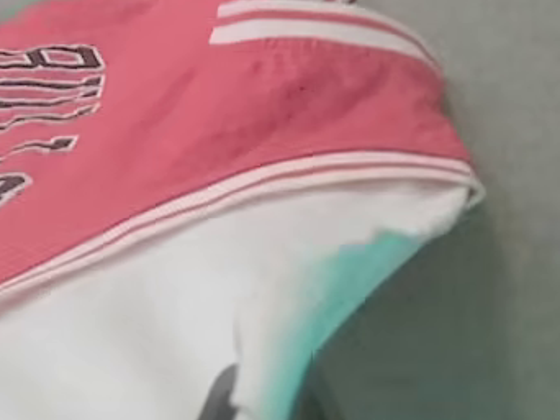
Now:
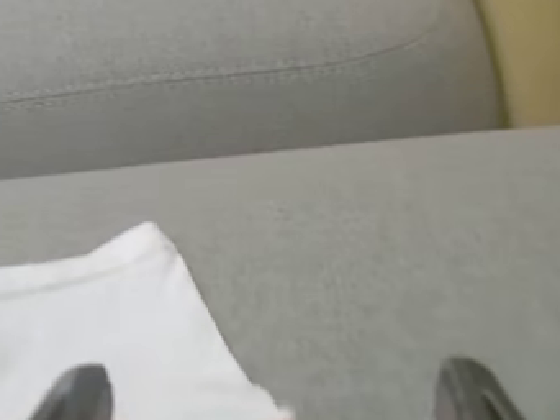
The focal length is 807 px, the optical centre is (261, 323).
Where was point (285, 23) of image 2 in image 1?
out of view
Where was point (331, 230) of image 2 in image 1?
out of view
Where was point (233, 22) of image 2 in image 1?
out of view
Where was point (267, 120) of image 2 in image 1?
out of view
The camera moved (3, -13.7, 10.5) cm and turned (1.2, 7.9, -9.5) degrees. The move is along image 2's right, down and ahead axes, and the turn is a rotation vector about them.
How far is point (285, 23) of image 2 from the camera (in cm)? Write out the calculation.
In image 1: out of view, so can't triangulate
Depth by eye ≈ 48.1 cm
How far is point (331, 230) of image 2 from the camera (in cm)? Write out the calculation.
In image 1: out of view, so can't triangulate
Depth by eye ≈ 27.5 cm
